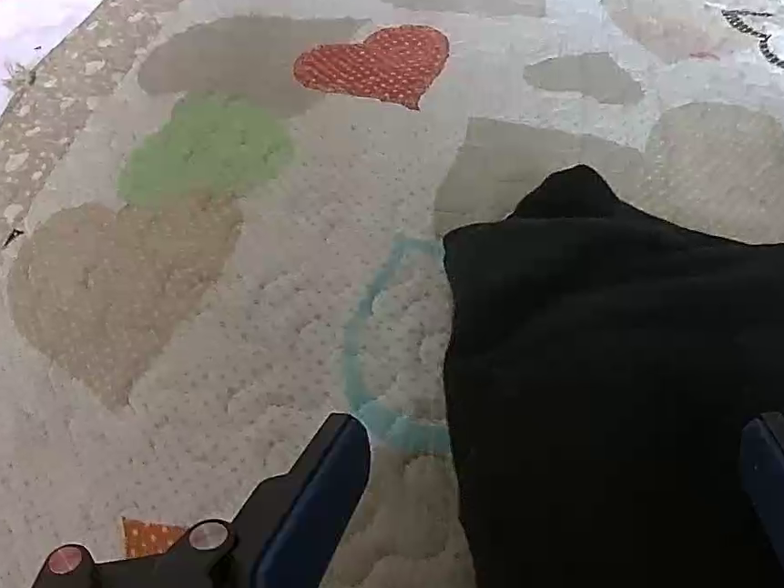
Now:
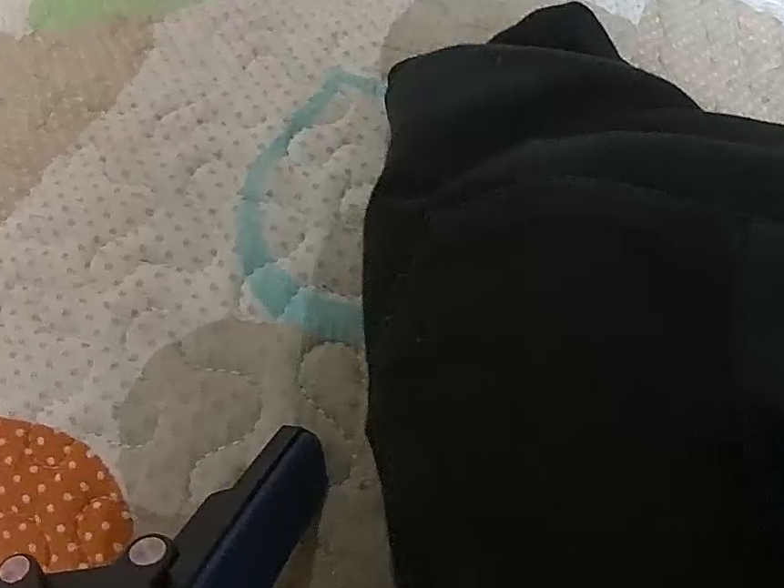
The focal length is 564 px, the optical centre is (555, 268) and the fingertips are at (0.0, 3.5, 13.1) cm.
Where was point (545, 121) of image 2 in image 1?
[573, 277]
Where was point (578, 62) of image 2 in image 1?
[589, 232]
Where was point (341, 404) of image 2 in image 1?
[438, 500]
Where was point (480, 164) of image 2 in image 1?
[527, 322]
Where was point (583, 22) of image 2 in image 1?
[593, 185]
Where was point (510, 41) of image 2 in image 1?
[536, 211]
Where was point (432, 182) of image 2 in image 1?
[493, 342]
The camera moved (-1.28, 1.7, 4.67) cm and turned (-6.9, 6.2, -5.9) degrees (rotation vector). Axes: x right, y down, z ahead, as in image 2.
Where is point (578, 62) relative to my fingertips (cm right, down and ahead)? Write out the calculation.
Match in image 1: (589, 232)
Lens distortion: too large to triangulate
Estimated depth ≈ 13.3 cm
Right of the camera ≈ 0.6 cm
Down from the camera ≈ -5.1 cm
Offset = (right, down, depth) − fingertips = (0.6, -5.1, 13.3) − (0.0, 3.5, 13.1) = (0.6, -8.6, 0.2) cm
If I closed now, would that point be between the fingertips? no
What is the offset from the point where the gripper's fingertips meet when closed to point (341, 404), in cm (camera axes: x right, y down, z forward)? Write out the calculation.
Match in image 1: (438, 500)
Lens distortion: significant, but it mostly cancels in the depth
With the camera's turn undone = (438, 500) rotated by (6.9, -6.2, 5.9) degrees = (359, 414)
Shift in x = 359 − 341 = 18 px
Pixels from centre = 359 − 555 = -196 px
Depth = (focal length × move right − pixels from centre × move ahead) / shift = (564 × (-1.28) − (-196) × 4.67) / 18 = (-721.92 − (-915.32)) / 18 = 193.4 / 18 = 10.7 cm
Right of the camera ≈ -4.4 cm
Down from the camera ≈ 2.8 cm
Offset = (right, down, depth) − fingertips = (-4.4, 2.8, 10.7) − (0.0, 3.5, 13.1) = (-4.4, -0.7, -2.4) cm
If I closed now, would that point be between the fingertips? maybe
